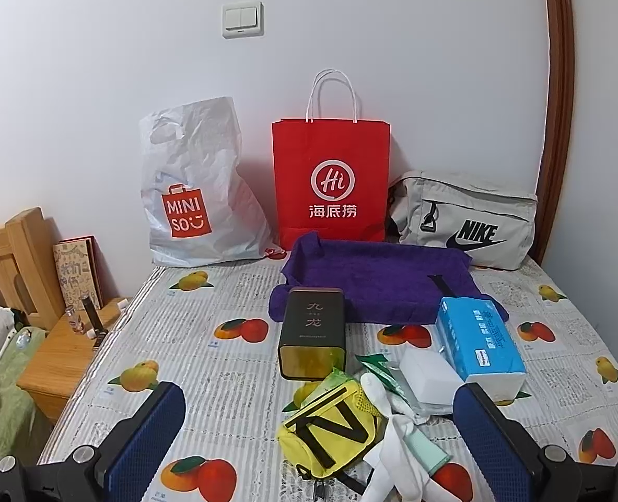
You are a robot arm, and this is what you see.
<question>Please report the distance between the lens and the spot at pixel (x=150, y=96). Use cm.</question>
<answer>~63.3 cm</answer>
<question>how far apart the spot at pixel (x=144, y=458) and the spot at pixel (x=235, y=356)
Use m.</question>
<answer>~0.366 m</answer>
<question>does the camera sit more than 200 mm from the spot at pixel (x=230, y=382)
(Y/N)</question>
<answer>Y</answer>
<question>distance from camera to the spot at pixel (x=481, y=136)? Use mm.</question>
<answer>~691 mm</answer>
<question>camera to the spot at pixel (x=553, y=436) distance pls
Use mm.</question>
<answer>~259 mm</answer>
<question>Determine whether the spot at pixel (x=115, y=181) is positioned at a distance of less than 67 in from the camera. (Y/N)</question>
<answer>Y</answer>
